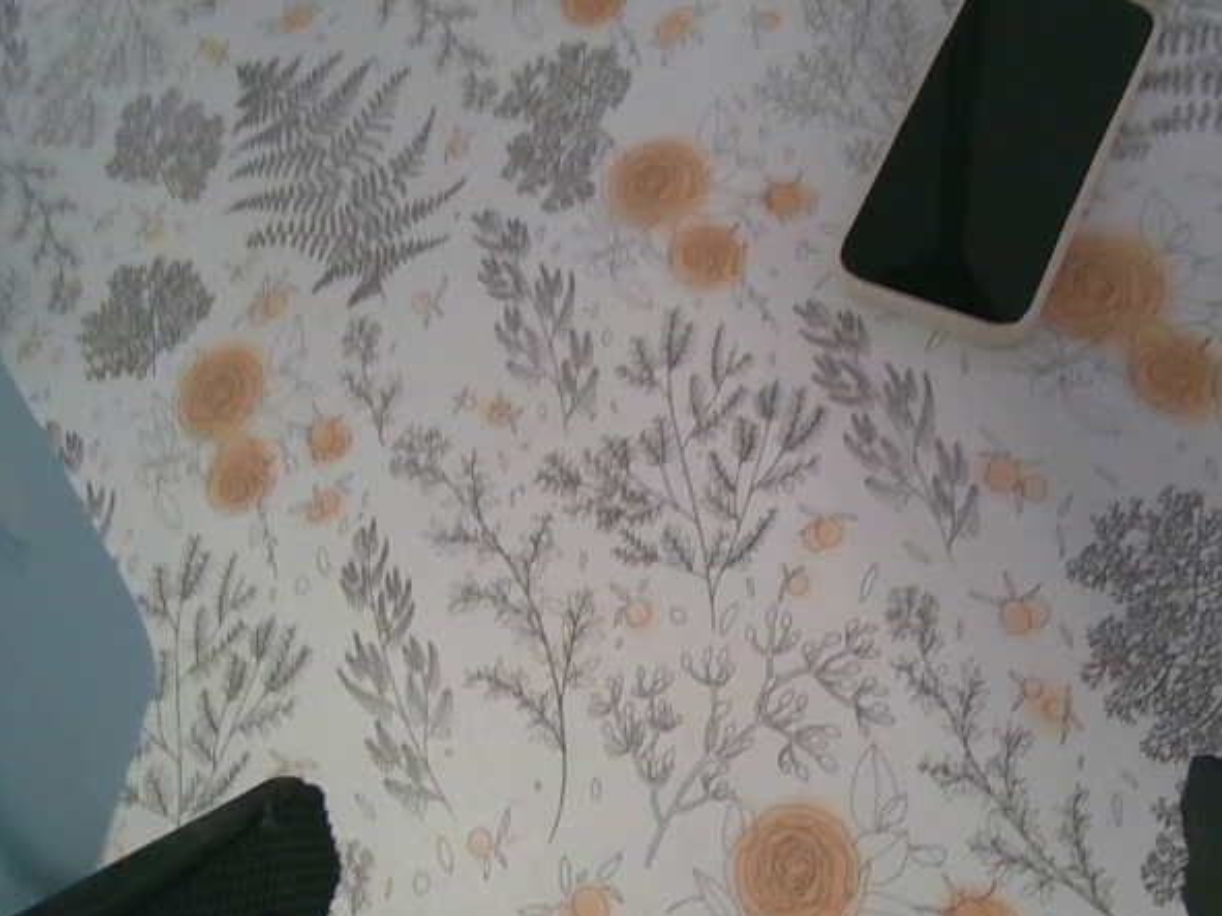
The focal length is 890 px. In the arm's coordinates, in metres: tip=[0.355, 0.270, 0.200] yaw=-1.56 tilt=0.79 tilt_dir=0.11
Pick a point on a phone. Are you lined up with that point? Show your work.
Phone: at (989, 170)
Where the gripper would land if lowered vertically: (835, 822)
Offset right in the image ≈ 0.063 m
Offset up in the image ≈ 0.219 m
Image right, in the arm's axes = (cos(yaw), sin(yaw)) = (cos(-1.56), sin(-1.56)) = (0.011, -1.000)
Image up, in the arm's axes = (-sin(yaw), cos(yaw)) = (1.000, 0.011)
Move = offset right × image right + offset up × image up = 0.063 × (0.011, -1.000) + 0.219 × (1.000, 0.011) = (0.220, -0.061) m
Goal = tip + move = (0.355, 0.270) + (0.220, -0.061) = (0.575, 0.209) m
Length of the move = √(0.220² + (-0.061)²) = 0.228 m
Lined up (within 0.02 m)? 0.228 ≥ 0.02, so no
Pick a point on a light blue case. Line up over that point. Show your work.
Light blue case: at (9, 652)
Where the gripper would land if lowered vertically: (835, 822)
Offset right in the image ≈ -0.068 m
Offset up in the image ≈ 0.015 m
Image right, in the arm's axes = (cos(yaw), sin(yaw)) = (cos(-1.56), sin(-1.56)) = (0.011, -1.000)
Image up, in the arm's axes = (-sin(yaw), cos(yaw)) = (1.000, 0.011)
Move = offset right × image right + offset up × image up = -0.068 × (0.011, -1.000) + 0.015 × (1.000, 0.011) = (0.014, 0.068) m
Goal = tip + move = (0.355, 0.270) + (0.014, 0.068) = (0.369, 0.338) m
Length of the move = √(0.014² + 0.068²) = 0.069 m
Lined up before the move (within 0.02 m)? 0.069 ≥ 0.02, so no
